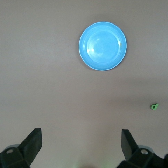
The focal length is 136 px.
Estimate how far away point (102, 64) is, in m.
0.592
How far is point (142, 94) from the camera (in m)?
0.614
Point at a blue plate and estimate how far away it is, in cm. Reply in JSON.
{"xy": [103, 45], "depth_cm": 58.4}
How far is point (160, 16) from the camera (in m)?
0.558
